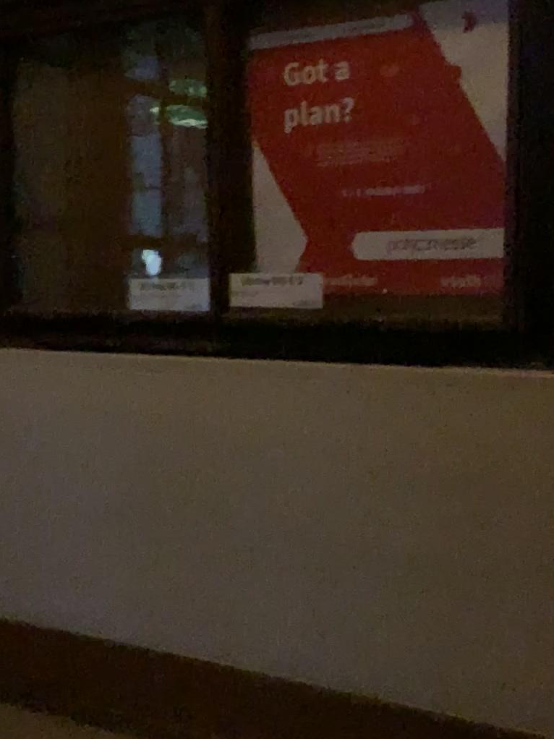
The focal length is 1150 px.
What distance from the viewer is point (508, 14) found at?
7.57ft

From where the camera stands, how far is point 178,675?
2889mm

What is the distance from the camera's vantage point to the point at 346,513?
2.58 meters

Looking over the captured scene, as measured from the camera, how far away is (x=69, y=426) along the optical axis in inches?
118

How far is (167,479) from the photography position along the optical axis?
2842 millimetres

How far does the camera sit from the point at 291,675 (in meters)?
2.72

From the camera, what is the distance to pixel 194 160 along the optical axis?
2.80 metres

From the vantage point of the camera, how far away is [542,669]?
239 cm
